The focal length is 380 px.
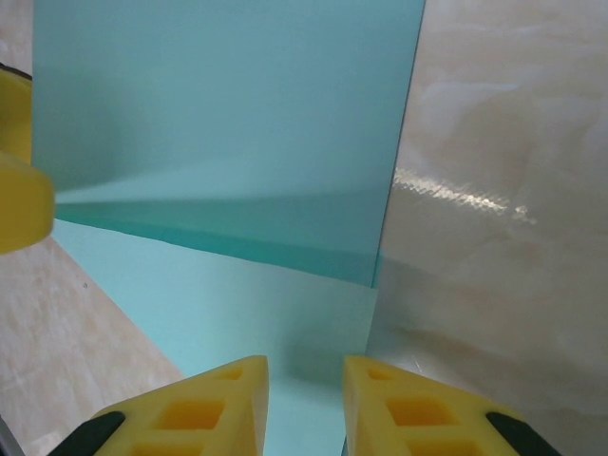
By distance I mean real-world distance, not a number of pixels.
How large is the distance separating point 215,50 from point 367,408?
12.2cm

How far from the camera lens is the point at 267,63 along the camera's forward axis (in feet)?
0.403

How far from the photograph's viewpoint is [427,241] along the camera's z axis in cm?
9.9

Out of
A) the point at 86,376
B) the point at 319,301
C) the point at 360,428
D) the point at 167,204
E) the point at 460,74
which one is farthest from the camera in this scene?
the point at 86,376

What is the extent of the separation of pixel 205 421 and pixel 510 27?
107 mm

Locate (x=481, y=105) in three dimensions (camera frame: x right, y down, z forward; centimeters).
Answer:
(4.2, -3.0, 8.9)

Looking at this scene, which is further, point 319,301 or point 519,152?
point 319,301

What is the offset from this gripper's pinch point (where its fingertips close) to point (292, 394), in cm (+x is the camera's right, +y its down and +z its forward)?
(-0.5, 1.7, 2.7)

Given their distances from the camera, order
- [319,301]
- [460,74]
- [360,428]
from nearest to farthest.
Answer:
[360,428], [460,74], [319,301]

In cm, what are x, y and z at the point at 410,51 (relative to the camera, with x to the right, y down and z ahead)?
(2.8, -4.7, 9.7)

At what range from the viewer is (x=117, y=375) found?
0.646 feet

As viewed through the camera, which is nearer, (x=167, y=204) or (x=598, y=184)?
(x=598, y=184)

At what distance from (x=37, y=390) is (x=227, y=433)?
28.3 centimetres

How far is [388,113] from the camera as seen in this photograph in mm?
102

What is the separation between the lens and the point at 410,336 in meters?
0.103

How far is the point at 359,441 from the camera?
71mm

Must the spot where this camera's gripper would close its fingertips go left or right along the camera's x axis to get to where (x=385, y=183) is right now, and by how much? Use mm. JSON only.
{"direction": "right", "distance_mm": 22}

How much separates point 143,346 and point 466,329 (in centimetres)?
15.0

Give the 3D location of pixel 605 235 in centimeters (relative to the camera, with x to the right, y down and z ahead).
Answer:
(6.3, 0.1, 7.7)

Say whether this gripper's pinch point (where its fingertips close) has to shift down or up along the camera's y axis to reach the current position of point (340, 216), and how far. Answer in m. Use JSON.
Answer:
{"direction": "up", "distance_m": 0.040}

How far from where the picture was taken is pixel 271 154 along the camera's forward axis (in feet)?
0.410

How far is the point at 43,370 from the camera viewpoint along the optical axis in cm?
25.4

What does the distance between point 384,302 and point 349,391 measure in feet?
0.101

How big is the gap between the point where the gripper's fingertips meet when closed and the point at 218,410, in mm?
29

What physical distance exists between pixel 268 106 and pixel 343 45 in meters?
0.031

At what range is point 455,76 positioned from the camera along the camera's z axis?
0.092 meters
